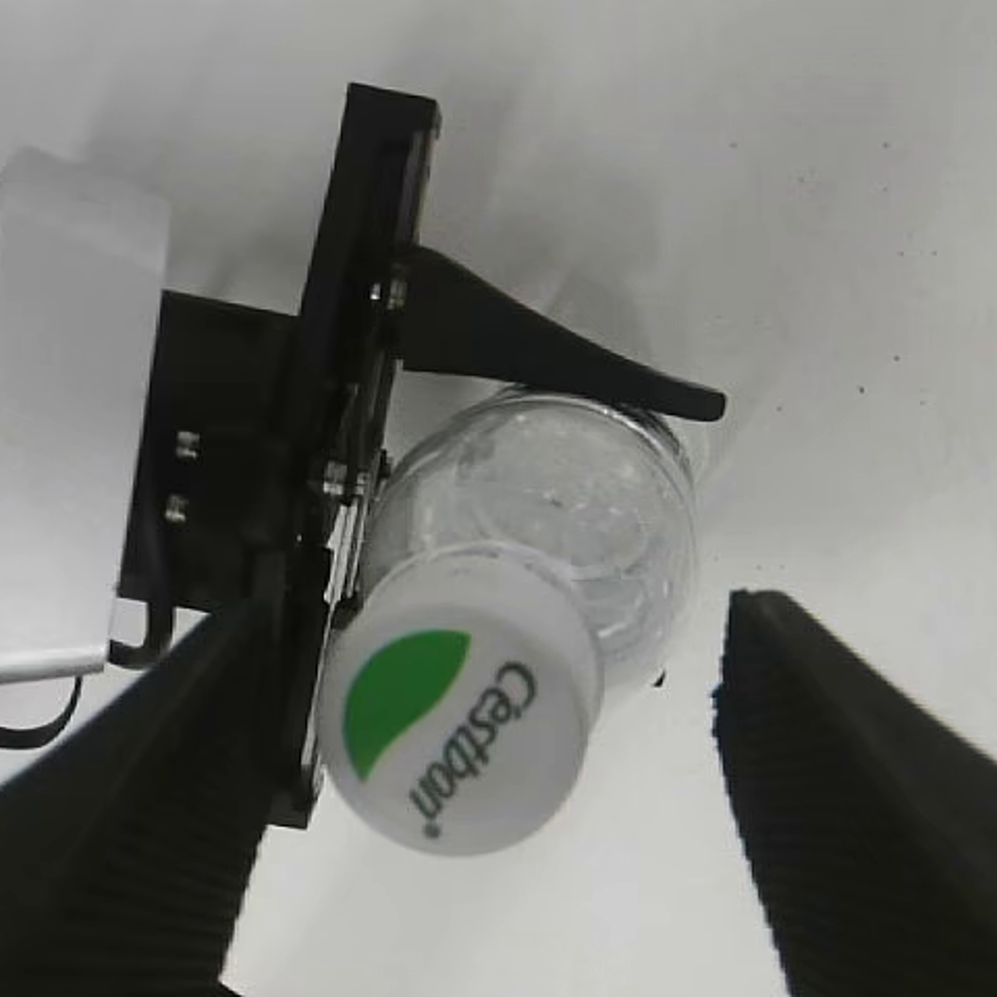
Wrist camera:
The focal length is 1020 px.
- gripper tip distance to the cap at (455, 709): 0.9 centimeters.
